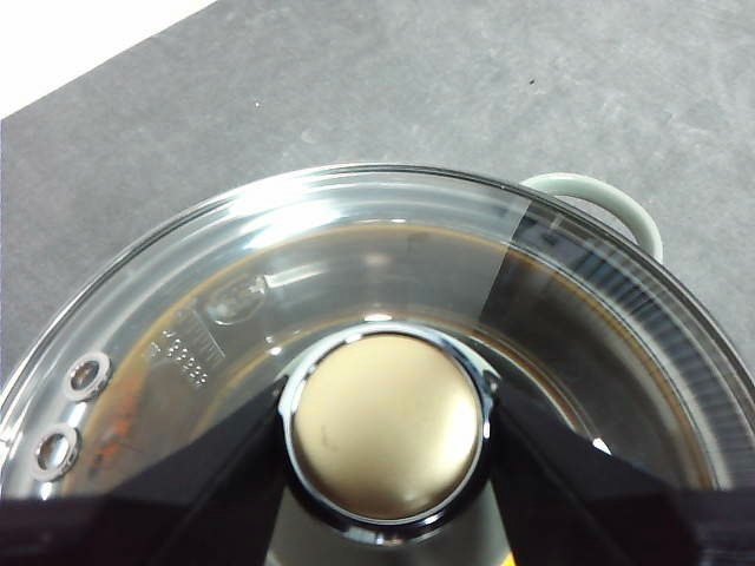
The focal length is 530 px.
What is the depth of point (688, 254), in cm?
36.0
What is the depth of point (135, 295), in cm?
19.5
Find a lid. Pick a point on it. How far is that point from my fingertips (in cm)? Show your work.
Where the fingertips would meet: pixel (386, 391), depth ≈ 13.3 cm
Lid: pixel (197, 321), depth ≈ 20.8 cm
Forward = object depth - fingertip depth = 20.8 - 13.3 = 7.5 cm
Right of the fingertips ≈ -7.3 cm
Down from the fingertips ≈ -1.2 cm
Distance = √(forward² + right² + down²) = √(7.5² + (-7.3)² + (-1.2)²) = 10.5 cm
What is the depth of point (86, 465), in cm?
17.3
